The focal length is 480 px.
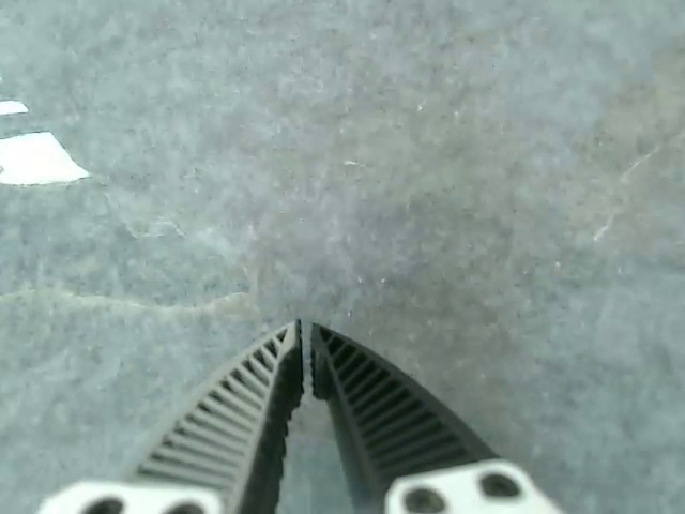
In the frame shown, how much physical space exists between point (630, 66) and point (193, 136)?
16.9 cm

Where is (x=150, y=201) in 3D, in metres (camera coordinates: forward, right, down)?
(0.164, -0.065, -0.019)

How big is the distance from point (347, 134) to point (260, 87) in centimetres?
3.7

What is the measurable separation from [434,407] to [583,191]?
11.8 cm

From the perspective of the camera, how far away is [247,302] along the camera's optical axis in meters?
0.156

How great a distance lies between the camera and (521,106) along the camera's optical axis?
18.2cm

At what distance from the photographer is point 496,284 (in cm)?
16.3

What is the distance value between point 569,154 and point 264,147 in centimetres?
11.1

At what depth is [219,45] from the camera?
0.595 feet

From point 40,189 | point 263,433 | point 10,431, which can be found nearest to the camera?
point 263,433

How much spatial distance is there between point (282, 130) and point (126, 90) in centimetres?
5.7

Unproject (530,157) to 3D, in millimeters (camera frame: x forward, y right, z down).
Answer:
(176, 68, -36)

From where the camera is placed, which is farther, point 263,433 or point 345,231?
point 345,231

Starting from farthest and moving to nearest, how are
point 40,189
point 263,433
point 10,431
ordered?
point 40,189, point 10,431, point 263,433

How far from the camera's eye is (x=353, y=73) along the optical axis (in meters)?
0.181

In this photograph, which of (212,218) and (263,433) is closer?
(263,433)

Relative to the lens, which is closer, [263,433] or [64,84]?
[263,433]

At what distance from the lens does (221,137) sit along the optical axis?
17.1 cm

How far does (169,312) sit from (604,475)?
144 mm

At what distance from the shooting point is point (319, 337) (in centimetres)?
12.4

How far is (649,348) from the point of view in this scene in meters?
0.160

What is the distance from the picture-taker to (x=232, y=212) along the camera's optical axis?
0.164 m

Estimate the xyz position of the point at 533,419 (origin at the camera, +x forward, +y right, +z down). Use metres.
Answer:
(0.152, 0.060, 0.050)
